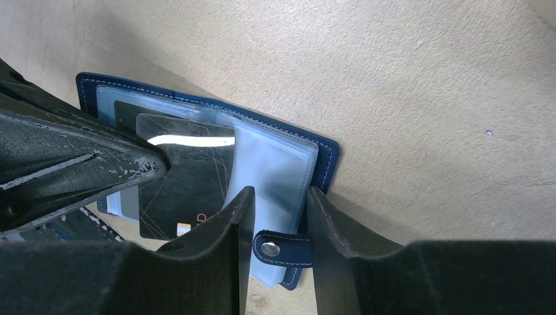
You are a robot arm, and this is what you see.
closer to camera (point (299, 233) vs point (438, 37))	point (438, 37)
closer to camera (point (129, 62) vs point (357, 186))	point (357, 186)
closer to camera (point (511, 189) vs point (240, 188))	point (511, 189)
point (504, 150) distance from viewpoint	4 inches
